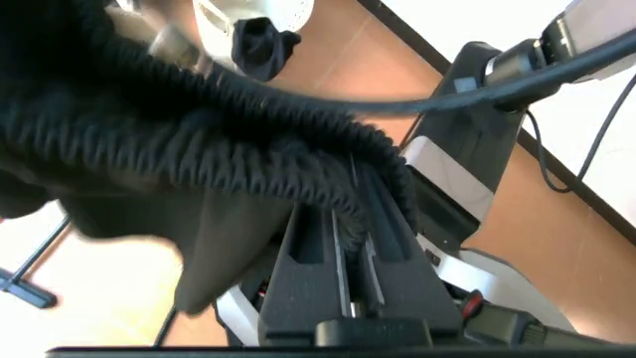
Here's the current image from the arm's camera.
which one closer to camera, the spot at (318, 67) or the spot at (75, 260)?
spot at (75, 260)
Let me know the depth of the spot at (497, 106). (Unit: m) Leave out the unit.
0.474
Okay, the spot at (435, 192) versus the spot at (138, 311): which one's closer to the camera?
spot at (435, 192)
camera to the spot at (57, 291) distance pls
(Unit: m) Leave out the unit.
0.952
